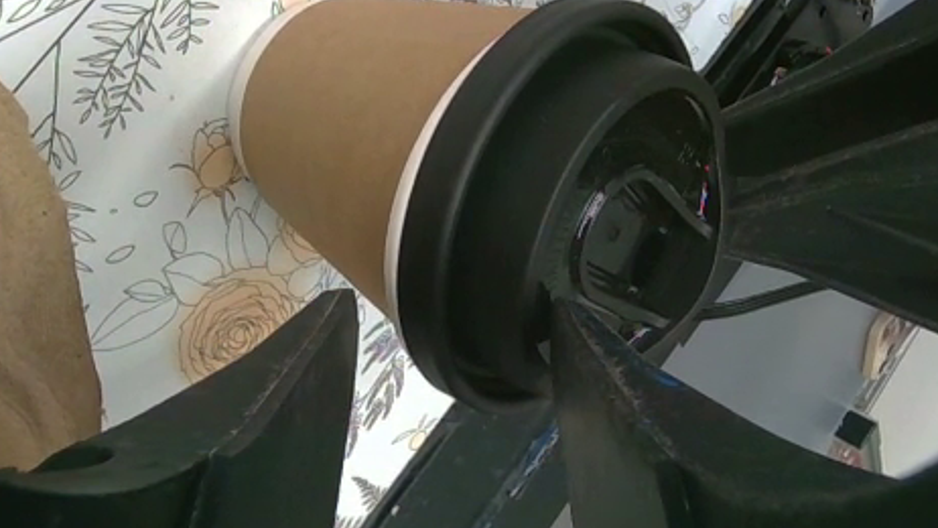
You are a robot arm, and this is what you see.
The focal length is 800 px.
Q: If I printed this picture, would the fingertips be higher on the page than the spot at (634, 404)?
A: Yes
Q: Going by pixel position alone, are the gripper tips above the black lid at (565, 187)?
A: No
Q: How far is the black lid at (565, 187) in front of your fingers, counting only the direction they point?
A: 6 millimetres
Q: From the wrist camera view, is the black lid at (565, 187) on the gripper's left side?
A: No
